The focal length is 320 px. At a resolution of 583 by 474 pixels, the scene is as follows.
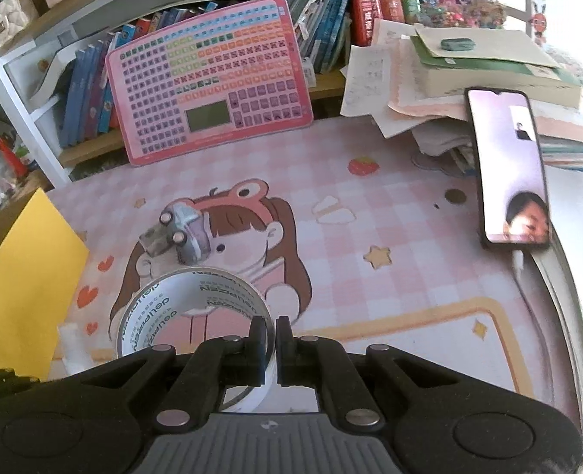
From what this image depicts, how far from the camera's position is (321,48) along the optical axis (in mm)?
478

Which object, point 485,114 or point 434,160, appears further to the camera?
point 434,160

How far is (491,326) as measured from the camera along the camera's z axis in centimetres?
21.3

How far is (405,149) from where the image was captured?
0.39 meters

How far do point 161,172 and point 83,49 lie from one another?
342 mm

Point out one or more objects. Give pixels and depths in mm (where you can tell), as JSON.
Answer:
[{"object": "tape roll", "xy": [192, 305]}, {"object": "desk mat", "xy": [408, 228], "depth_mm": 298}]

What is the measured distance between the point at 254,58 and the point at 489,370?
47.6 centimetres

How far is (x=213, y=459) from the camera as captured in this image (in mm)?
44

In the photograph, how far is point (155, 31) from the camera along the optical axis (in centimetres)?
40.6

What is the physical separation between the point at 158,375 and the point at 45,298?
31.0cm

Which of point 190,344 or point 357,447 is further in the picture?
point 190,344

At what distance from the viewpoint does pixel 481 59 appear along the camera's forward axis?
27.1cm

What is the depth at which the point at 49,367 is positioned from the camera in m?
0.25

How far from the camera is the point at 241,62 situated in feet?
1.41

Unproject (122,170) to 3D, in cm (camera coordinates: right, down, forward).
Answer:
(-29.6, -12.0, 50.5)

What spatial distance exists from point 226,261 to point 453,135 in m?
0.27

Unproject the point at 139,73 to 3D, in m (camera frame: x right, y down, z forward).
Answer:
(-0.241, -0.270, 0.434)

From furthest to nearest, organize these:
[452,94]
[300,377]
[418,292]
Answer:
[452,94], [418,292], [300,377]
